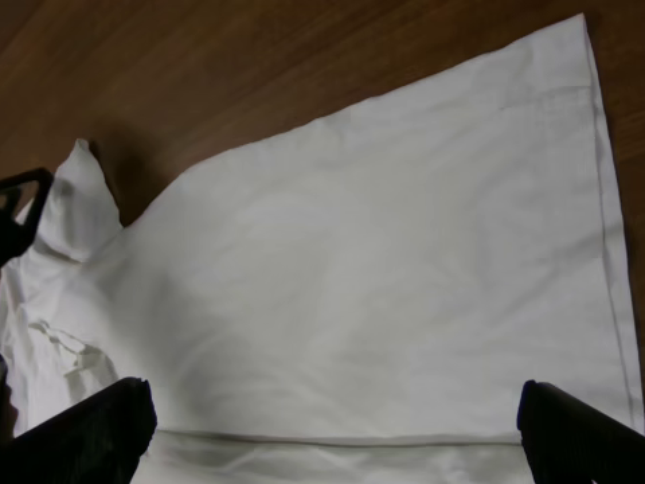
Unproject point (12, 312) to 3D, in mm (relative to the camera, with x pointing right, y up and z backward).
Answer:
(-395, -90, -564)

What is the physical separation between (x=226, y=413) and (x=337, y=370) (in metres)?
0.129

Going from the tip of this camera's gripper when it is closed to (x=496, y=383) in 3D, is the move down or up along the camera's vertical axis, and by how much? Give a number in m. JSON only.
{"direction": "down", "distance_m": 0.056}

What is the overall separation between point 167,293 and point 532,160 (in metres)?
0.334

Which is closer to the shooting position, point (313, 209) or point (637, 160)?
point (637, 160)

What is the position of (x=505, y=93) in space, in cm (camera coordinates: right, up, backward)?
(11.0, 8.9, -25.7)

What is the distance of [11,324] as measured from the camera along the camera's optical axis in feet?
1.867

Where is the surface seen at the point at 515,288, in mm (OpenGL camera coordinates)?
(119, -29, -264)

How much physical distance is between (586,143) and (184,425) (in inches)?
16.12

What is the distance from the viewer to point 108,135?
44.5 centimetres

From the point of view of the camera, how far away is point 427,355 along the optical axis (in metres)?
0.295

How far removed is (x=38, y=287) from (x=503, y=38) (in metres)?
0.556

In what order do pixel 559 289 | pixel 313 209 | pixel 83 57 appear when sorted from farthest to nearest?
pixel 83 57, pixel 313 209, pixel 559 289

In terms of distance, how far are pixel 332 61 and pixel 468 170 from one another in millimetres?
127

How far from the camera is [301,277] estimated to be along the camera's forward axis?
342 mm

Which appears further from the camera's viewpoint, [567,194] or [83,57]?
[83,57]

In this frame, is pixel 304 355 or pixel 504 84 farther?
pixel 304 355

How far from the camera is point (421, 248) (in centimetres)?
29.2

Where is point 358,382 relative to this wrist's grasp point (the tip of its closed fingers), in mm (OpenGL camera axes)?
(24, -70, -230)

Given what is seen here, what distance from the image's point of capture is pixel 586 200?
0.241 meters

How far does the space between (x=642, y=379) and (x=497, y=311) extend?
0.274ft

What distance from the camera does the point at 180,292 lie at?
1.348ft

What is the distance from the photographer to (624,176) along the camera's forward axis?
231mm

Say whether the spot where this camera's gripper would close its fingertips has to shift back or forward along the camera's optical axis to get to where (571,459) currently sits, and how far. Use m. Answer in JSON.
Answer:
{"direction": "back", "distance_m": 0.020}

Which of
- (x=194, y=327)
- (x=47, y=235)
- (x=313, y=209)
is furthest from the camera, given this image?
(x=47, y=235)

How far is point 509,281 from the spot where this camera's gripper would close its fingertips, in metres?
0.205

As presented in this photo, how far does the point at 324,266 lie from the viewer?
33.1 cm
